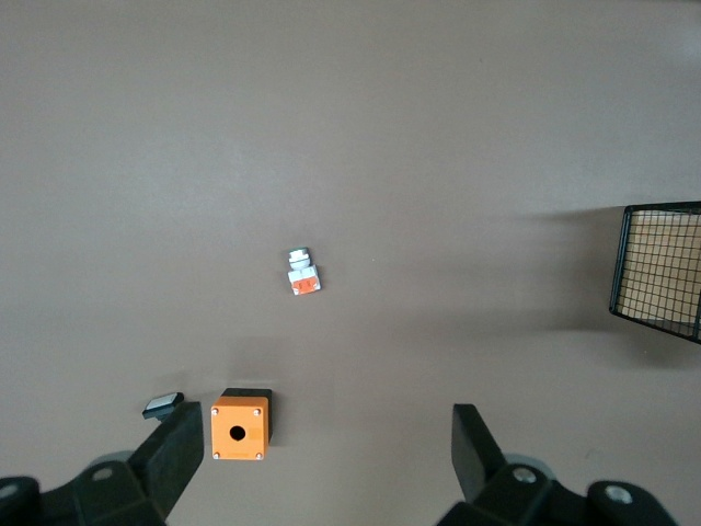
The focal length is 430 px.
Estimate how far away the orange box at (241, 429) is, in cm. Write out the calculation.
Physical size ≈ 9.6 cm
Endpoints: (241, 389), (241, 459)
Apparent size = 459 − 389 = 70 px
Depth = focal length × physical size / apparent size = 430 × 9.6 / 70 = 59.0 cm
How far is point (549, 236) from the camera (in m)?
0.608
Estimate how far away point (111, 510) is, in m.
0.087
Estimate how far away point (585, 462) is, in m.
0.646
